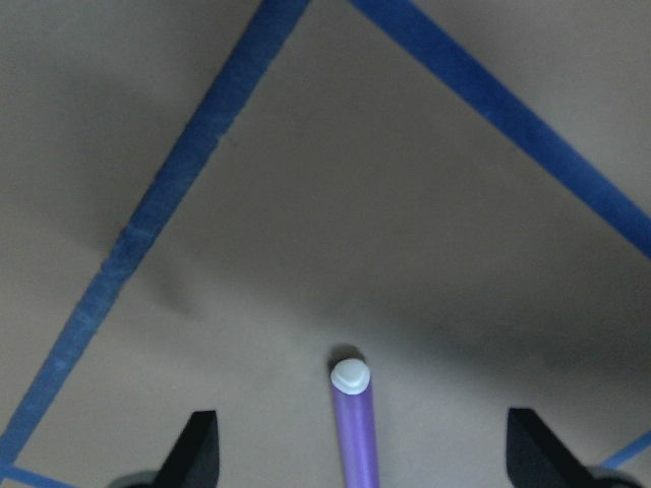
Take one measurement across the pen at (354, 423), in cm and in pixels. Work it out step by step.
True size ~ 1.6 cm
Endpoints: (337, 425), (374, 421)
Apparent size = sqrt((374 - 337)**2 + (425 - 421)**2) = 37 px
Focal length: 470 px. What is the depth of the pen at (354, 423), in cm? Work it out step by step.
Distance = focal length * true size / apparent size = 470 * 1.6 / 37 = 20.3 cm
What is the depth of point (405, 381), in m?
0.194
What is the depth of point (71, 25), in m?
0.123
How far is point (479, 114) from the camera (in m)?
0.140
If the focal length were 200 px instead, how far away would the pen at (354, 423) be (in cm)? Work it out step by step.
Distance = focal length * true size / apparent size = 200 * 1.6 / 37 = 8.6 cm
